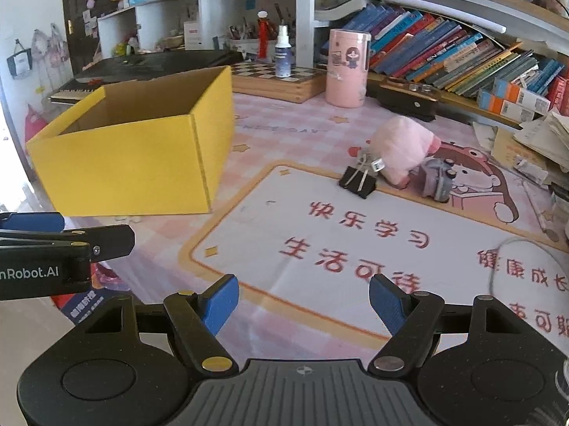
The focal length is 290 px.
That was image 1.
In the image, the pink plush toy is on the right.
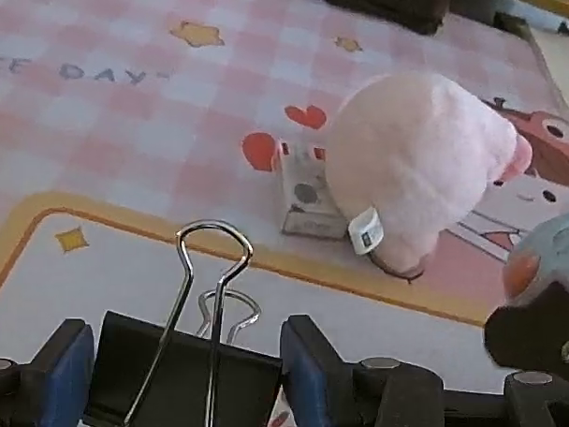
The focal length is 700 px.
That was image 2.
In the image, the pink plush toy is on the right.
